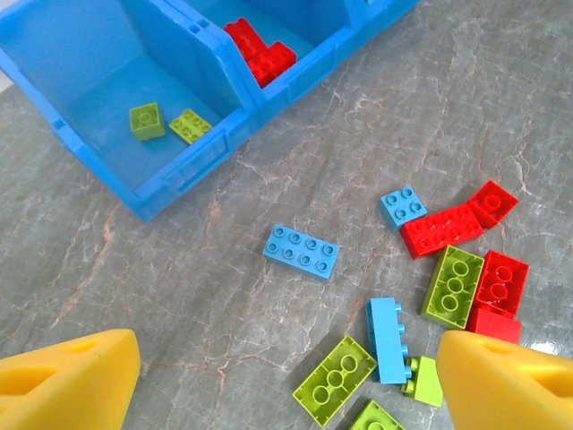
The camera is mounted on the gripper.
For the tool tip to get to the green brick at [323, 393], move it 2.9 centimeters right, 17.2 centimeters down and 11.7 centimeters forward.
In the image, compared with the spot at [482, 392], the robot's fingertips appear higher.
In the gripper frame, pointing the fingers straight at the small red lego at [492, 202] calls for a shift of 19.0 centimeters right and 5.7 centimeters down.
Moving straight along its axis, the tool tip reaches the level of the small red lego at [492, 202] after 23.0 centimeters.
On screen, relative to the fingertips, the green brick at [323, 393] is lower.
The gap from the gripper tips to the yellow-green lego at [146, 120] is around 36.5 centimeters.
